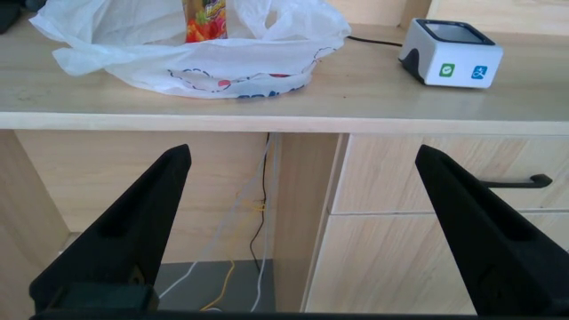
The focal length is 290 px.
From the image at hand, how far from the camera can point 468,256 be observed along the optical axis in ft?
0.312

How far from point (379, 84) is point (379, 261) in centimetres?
28.4

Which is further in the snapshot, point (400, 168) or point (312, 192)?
point (312, 192)

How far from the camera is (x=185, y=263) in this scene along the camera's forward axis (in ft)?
3.764

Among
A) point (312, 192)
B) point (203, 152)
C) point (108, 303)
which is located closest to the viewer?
point (108, 303)

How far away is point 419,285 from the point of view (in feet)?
1.751

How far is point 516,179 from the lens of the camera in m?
0.402

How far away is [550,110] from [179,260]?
47.16 inches

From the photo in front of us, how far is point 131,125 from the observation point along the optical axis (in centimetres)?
29.6

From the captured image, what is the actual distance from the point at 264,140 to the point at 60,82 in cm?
55.0

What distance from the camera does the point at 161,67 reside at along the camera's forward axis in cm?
29.7

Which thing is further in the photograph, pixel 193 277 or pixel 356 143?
pixel 193 277

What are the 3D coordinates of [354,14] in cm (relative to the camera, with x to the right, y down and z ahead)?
(16.4, -35.3, 66.4)

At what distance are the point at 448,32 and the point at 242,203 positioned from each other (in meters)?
0.759

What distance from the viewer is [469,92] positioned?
38.0cm

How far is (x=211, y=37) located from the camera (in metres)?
0.383

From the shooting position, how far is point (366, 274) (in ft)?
1.624

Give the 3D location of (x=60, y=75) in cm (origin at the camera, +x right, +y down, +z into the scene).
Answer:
(-27.1, -11.3, 35.0)

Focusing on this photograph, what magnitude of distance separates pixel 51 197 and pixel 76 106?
818mm

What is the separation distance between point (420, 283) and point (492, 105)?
33.5 centimetres

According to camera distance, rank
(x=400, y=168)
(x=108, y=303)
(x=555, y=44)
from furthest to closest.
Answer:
(x=555, y=44) → (x=400, y=168) → (x=108, y=303)

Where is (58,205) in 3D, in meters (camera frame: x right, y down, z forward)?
(-0.749, 0.126, 0.961)

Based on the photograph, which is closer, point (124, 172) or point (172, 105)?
point (172, 105)
